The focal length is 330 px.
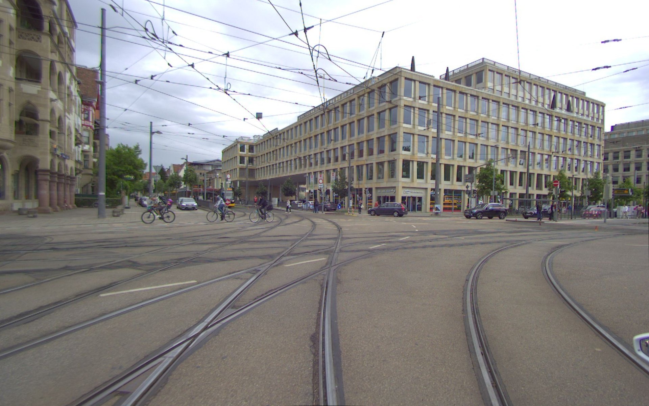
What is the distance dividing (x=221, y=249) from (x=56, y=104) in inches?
1081

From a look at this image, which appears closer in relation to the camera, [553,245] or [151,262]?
[151,262]

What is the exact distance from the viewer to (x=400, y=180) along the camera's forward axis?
4710cm

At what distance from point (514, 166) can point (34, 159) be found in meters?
66.3

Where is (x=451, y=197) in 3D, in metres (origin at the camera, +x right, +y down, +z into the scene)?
(19.64, -1.23, 52.60)

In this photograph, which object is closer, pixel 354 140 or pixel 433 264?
pixel 433 264

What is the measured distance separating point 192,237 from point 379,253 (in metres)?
6.97

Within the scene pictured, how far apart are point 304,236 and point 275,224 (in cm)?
561

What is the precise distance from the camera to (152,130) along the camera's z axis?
34.6m

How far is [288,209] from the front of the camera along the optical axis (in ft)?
128

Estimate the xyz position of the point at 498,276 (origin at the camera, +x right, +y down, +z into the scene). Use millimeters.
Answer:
(3538, 1403, 6881)

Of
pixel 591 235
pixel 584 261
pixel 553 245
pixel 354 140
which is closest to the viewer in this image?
pixel 584 261

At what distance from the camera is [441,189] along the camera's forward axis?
51153 millimetres

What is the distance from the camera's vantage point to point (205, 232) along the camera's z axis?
45.5 feet

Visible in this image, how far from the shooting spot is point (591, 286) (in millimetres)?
6102

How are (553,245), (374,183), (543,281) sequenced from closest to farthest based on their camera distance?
(543,281)
(553,245)
(374,183)

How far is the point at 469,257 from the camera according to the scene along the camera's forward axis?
9137 mm

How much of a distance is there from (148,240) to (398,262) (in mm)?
8470

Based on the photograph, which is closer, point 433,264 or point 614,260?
point 433,264

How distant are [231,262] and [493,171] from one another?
46.4 meters

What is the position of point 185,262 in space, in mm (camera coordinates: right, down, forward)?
(-3295, 1267, 7751)

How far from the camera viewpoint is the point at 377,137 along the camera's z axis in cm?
5189

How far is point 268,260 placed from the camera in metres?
8.16
